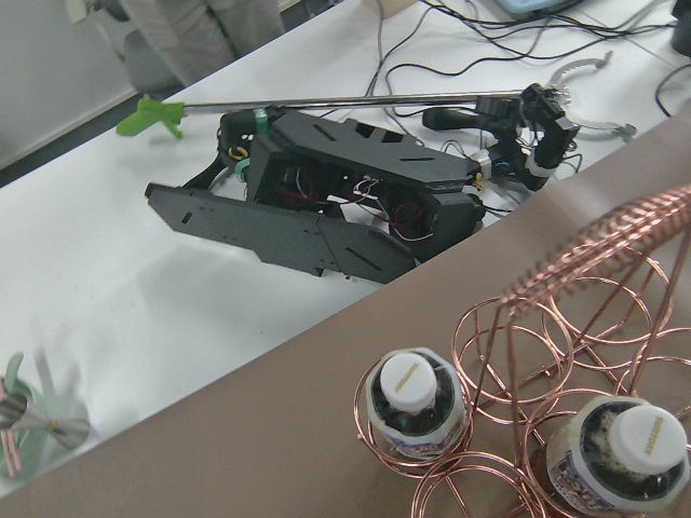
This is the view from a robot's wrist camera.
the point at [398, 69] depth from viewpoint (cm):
84
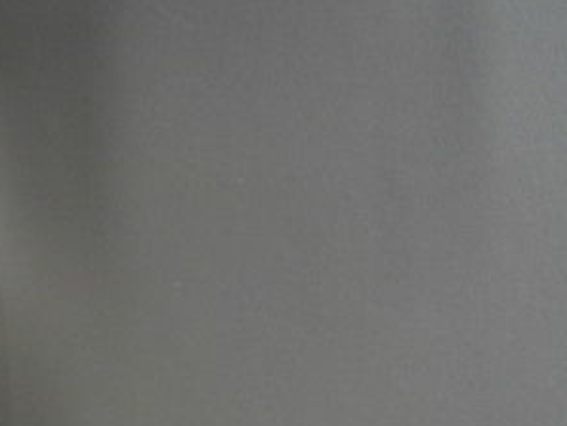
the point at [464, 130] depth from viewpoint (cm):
31
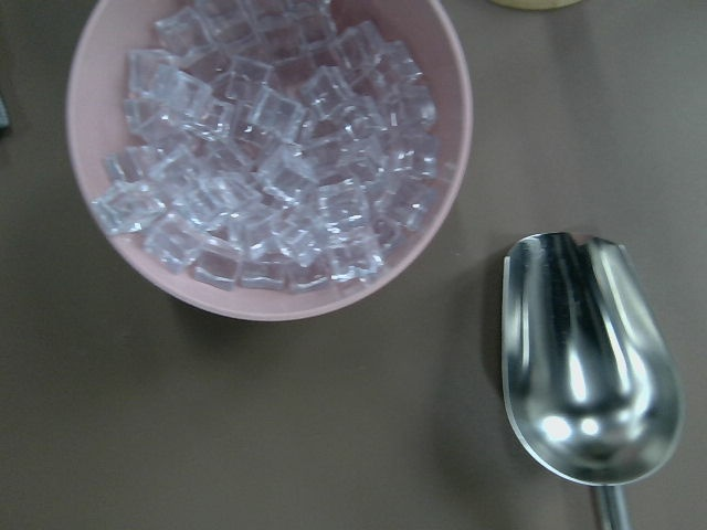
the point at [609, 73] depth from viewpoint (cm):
33
